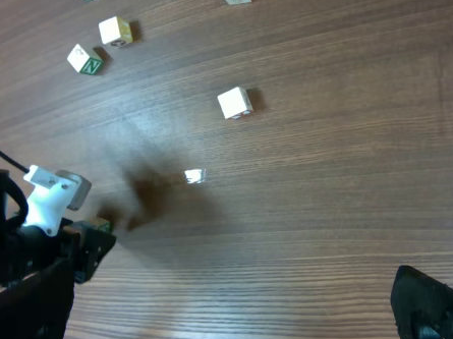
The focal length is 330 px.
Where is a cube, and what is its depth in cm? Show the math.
Location: (234, 100)
Endpoints: (229, 90), (241, 116)
Size in pixels = sqrt((241 - 229)^2 + (116 - 90)^2) = 29 px
Actual size ≈ 3.5 cm
Distance = focal length * actual size / size in pixels = 330 * 3.5 / 29 = 39.8 cm
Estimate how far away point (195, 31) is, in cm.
44.5
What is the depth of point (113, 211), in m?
0.506
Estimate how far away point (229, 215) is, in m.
0.446
